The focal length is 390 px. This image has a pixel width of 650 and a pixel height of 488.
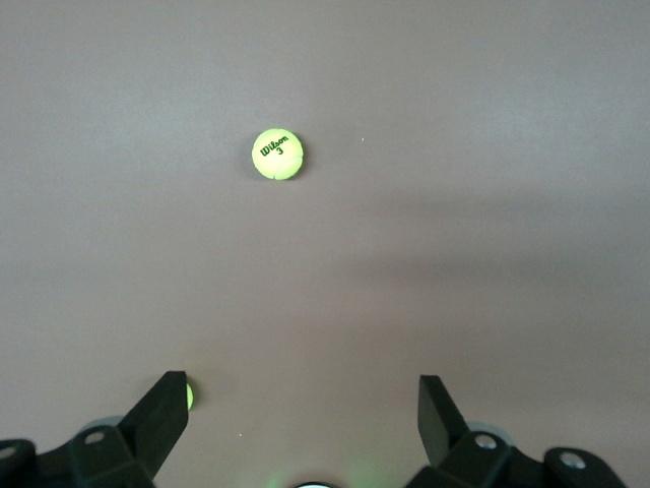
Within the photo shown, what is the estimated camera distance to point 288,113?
55.7 centimetres

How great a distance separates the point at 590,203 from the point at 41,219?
82.9 cm

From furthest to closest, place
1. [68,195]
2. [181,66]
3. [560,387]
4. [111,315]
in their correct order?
[560,387] > [111,315] > [68,195] > [181,66]

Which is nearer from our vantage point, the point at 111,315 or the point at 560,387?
the point at 111,315

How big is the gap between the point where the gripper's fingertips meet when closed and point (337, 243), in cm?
44.2

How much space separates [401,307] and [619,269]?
35.1 cm

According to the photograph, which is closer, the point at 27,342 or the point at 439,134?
the point at 439,134

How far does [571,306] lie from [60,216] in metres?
0.806

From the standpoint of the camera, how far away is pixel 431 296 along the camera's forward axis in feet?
2.042

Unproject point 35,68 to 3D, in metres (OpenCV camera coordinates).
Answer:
(-0.402, -0.247, 0.536)

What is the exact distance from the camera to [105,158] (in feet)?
1.850

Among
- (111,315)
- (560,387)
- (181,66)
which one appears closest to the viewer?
(181,66)

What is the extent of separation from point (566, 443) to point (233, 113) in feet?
2.566

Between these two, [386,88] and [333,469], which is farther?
[333,469]

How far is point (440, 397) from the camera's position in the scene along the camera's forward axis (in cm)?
13.1

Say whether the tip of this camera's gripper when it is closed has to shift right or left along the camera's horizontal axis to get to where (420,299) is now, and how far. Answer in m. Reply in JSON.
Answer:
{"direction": "right", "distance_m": 0.157}

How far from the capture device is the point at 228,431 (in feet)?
2.191

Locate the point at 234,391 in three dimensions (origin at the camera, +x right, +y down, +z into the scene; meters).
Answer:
(-0.156, 0.238, 0.651)

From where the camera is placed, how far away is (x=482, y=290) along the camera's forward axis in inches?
24.50

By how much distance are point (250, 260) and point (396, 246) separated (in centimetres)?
22.5

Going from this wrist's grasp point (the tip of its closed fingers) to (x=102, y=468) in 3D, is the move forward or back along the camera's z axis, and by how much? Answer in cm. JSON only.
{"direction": "back", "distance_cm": 7.1}

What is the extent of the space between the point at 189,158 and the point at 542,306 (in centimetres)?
59.4

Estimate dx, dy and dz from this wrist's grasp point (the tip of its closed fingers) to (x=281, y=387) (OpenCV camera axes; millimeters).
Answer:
(-66, 169, 487)

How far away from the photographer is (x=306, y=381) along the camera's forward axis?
650 millimetres

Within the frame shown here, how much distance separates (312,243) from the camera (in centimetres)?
59.9

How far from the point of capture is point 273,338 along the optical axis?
63.1 centimetres

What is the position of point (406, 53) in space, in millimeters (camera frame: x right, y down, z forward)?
(109, -270, 543)
